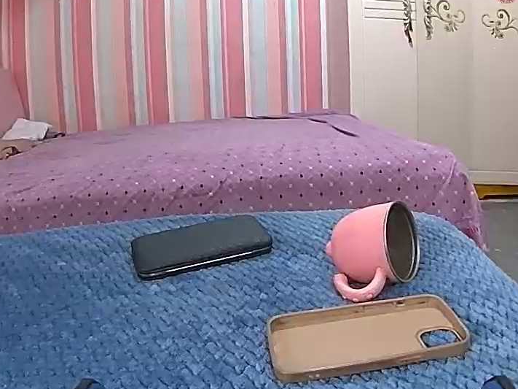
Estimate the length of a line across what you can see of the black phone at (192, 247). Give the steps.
Real size ≈ 15.5 cm
Opposite edges: (132, 261), (267, 230)
Size in pixels = sqrt((267 - 132)^2 + (261 - 230)^2) = 139 px
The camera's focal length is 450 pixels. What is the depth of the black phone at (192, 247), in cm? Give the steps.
Depth = focal length * real size / size in pixels = 450 * 15.5 / 139 = 50.2 cm
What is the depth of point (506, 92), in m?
2.447
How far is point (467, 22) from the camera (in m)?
2.281
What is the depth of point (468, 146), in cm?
255.7
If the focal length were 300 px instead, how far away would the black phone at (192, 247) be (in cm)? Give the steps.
Depth = focal length * real size / size in pixels = 300 * 15.5 / 139 = 33.5 cm
